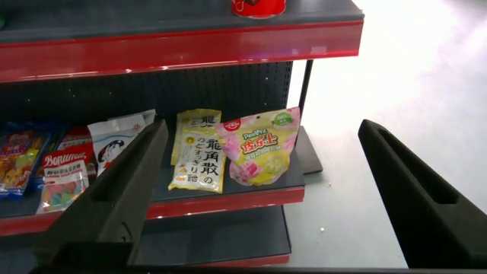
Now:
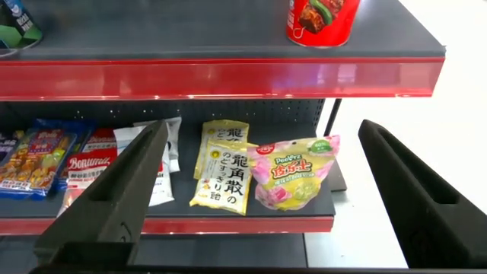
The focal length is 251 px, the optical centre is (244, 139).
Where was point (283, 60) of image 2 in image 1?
[227, 30]
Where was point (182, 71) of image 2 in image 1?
[138, 45]
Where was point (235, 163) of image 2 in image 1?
[209, 146]
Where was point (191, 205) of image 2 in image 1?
[170, 188]
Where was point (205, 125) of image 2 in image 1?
[179, 115]
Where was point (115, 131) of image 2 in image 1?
[89, 126]
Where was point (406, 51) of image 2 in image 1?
[331, 16]
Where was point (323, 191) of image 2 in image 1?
[292, 164]
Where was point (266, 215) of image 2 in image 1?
[242, 191]
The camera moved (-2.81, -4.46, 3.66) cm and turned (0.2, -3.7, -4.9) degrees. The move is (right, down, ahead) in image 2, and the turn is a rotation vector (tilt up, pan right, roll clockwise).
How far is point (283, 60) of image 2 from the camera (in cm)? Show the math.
Match in image 1: (227, 30)
Lens distortion: small
With the camera's turn undone = (227, 30) rotated by (-0.2, 3.7, 4.9) degrees = (253, 31)
Parallax in x = 253 - 283 = -30 px
Pixels from centre = 253 - 244 = 9 px
Depth = (focal length * move right - pixels from centre * move ahead) / parallax = (251 * (-2.81) - 9 * 3.66) / (-30) = (-705.31 - 32.94) / (-30) = -738.25 / (-30) = 24.6 cm
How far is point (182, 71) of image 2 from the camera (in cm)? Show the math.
Match in image 1: (138, 45)
Lens distortion: small
With the camera's turn undone = (138, 45) rotated by (-0.2, 3.7, 4.9) degrees = (165, 40)
Parallax in y = 40 - 71 = -31 px
Pixels from centre = 40 - 139 = -99 px
Depth = (focal length * move down - pixels from centre * move ahead) / parallax = (251 * (-4.46) - (-99) * 3.66) / (-31) = (-1119.46 - (-362.34)) / (-31) = -757.12 / (-31) = 24.4 cm
